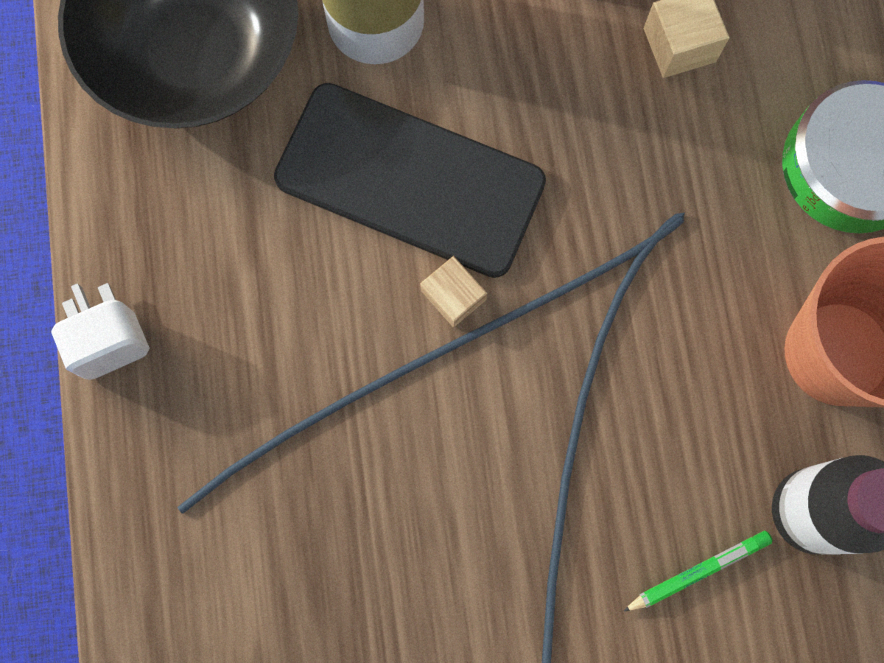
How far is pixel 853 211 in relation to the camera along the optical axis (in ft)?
2.092

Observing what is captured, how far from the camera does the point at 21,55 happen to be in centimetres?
156.5

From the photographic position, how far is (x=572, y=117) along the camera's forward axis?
0.684 meters

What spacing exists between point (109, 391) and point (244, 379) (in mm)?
78

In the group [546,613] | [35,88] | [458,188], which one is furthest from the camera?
[35,88]

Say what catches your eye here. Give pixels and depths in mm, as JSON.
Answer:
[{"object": "block", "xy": [453, 291], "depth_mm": 643}, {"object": "plug", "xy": [98, 335], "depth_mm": 614}]

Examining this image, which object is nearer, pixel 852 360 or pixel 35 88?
pixel 852 360

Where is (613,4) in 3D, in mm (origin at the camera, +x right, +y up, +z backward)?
(107, 204, -700)

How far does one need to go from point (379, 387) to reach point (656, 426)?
0.526 ft

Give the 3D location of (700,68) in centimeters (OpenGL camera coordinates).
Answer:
(15.9, 16.2, -69.1)

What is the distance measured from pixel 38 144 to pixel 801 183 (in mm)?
1180

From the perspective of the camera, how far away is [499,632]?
623 millimetres

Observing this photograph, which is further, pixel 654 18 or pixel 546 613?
pixel 654 18

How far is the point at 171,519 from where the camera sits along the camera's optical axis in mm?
635

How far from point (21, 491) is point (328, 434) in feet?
3.083

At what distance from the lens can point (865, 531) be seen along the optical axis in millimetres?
544

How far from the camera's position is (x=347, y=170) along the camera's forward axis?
2.193 ft

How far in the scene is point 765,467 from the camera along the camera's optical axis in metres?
0.641
